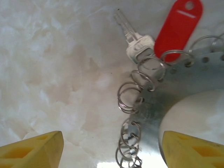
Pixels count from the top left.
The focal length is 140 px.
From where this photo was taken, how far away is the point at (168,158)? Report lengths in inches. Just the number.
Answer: 3.3
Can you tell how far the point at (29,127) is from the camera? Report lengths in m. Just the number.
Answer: 0.179
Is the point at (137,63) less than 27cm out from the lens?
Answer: Yes
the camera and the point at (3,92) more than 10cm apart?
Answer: Yes
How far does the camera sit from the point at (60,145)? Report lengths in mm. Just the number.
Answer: 90
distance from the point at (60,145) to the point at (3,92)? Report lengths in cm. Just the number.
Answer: 15.4
